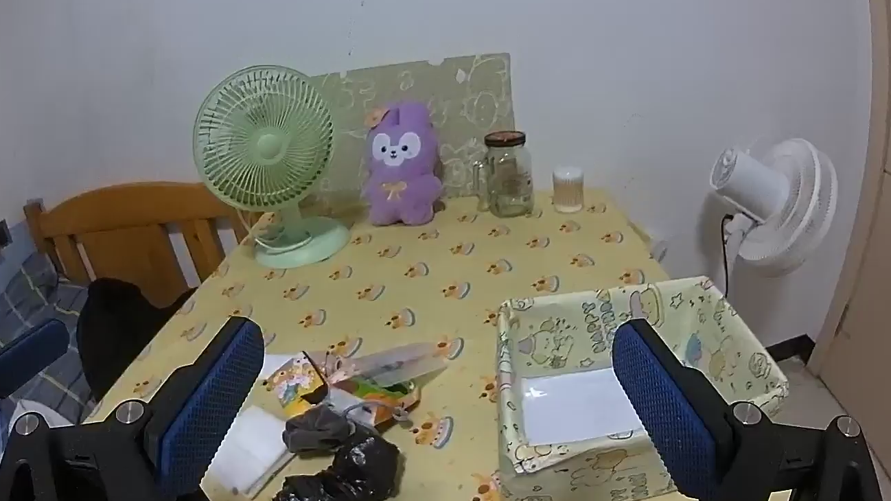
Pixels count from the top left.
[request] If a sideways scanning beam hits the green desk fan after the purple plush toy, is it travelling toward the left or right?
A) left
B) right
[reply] A) left
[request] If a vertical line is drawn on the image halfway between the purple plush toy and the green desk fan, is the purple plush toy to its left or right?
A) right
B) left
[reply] A) right
